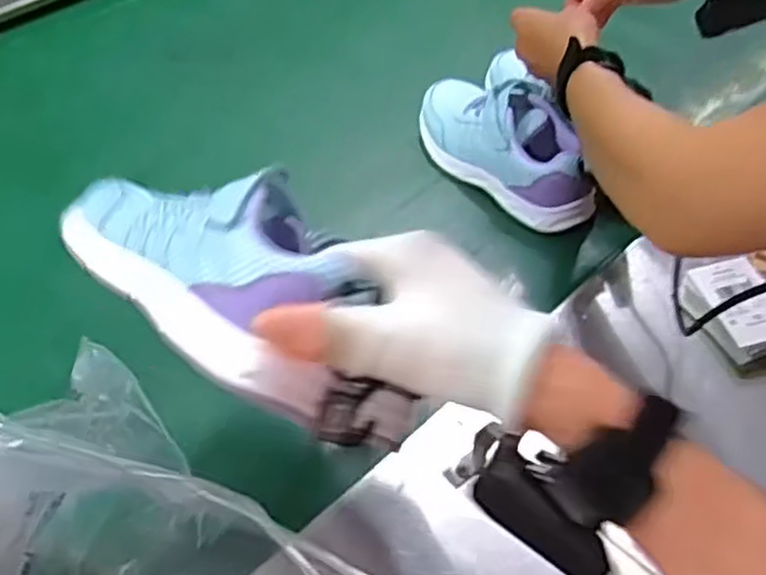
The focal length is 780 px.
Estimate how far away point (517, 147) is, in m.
0.69
